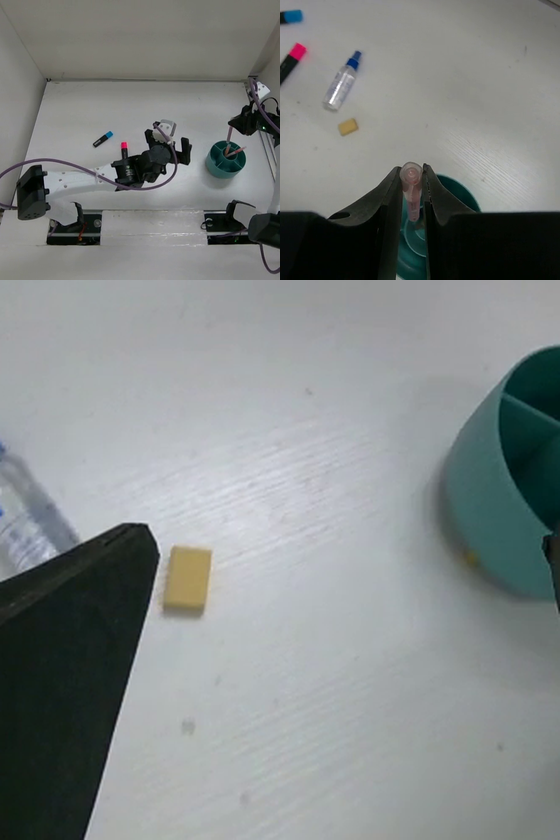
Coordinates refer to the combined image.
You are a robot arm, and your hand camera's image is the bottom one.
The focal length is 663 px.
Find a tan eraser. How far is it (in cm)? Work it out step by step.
Pixel: (186, 579)
Opposite edges: (182, 614), (191, 547)
Apparent size = √((191 - 182)² + (614 - 547)²) = 68 px
Physical size ≈ 3.6 cm
Depth = focal length · physical size / apparent size = 663 · 3.6 / 68 = 35.1 cm
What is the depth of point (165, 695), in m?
0.340
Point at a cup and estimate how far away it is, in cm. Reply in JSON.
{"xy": [508, 505], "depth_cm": 35.9}
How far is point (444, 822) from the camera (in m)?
0.357
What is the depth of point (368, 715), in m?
0.369
